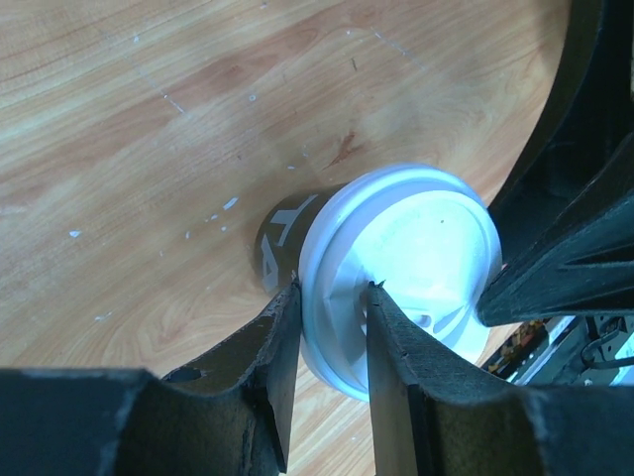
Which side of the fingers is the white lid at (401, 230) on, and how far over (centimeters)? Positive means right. +2.3
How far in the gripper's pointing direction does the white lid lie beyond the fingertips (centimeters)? 1.3
